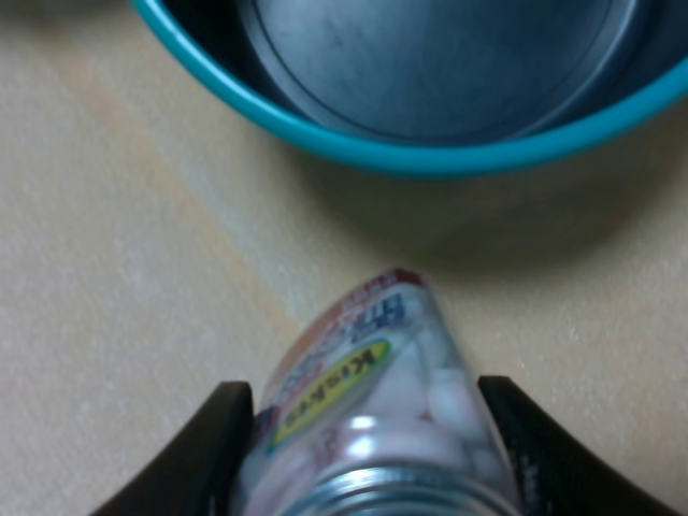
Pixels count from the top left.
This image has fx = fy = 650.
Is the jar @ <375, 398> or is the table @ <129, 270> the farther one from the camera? I'd go with the table.
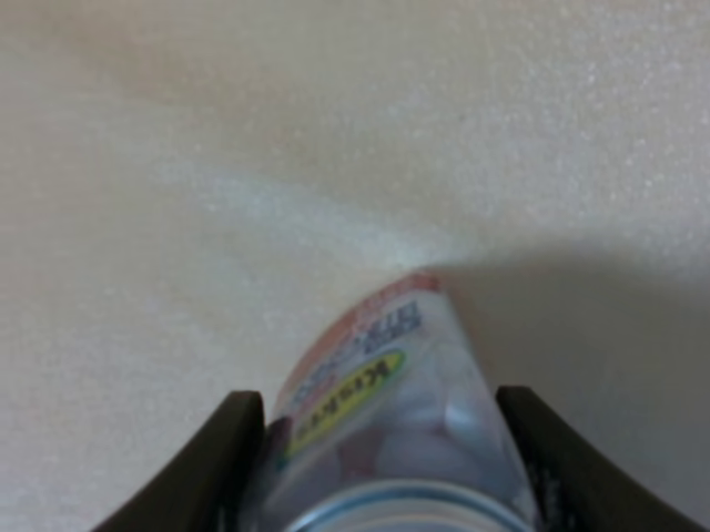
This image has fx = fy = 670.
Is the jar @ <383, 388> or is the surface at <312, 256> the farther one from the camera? I'd go with the surface at <312, 256>.
